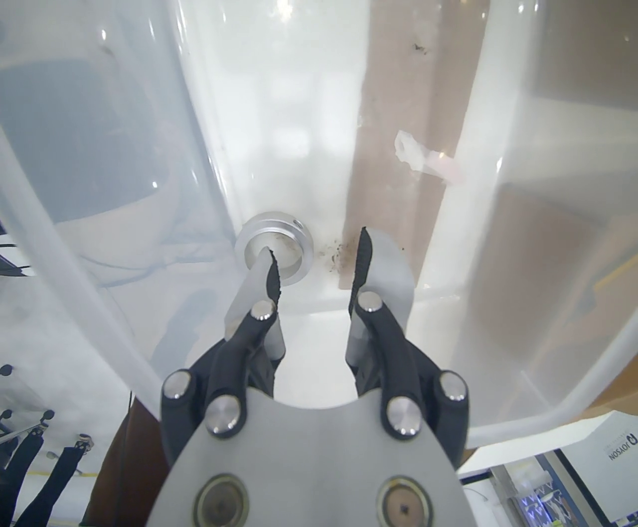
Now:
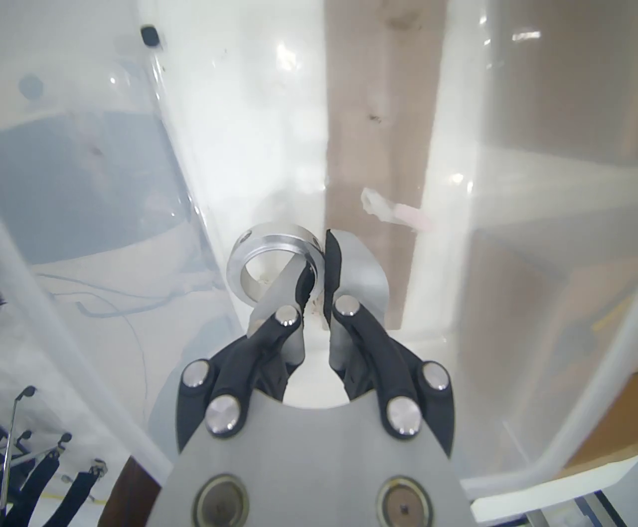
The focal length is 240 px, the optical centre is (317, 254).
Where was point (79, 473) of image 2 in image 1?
[65, 448]
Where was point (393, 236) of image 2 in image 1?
[422, 187]
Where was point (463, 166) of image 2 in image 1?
[502, 113]
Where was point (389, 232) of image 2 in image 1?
[418, 182]
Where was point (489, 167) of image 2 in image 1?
[528, 115]
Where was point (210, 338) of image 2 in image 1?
[225, 297]
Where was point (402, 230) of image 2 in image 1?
[433, 181]
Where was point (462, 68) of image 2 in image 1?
[511, 4]
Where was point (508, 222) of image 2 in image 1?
[545, 172]
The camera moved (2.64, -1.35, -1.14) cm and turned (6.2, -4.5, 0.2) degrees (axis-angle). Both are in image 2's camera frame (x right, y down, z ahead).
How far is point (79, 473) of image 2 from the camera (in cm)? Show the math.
Same point in image 1: (65, 448)
Lens distortion: too large to triangulate
Estimated depth: about 171.5 cm
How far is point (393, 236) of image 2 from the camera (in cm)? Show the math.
Same point in image 1: (422, 187)
Lens distortion: small
Corrected for the turn = (422, 187) rotated by (-6.2, 4.5, -0.2) degrees = (442, 212)
Parallax in x = 442 - 393 = 49 px
Pixels from centre = 442 - 317 = 125 px
Depth = (focal length * move right - pixels from centre * move ahead) / parallax = (240 * 2.64 - 125 * (-1.14)) / 49 = (633.6 - (-142.5)) / 49 = 776.1 / 49 = 15.8 cm
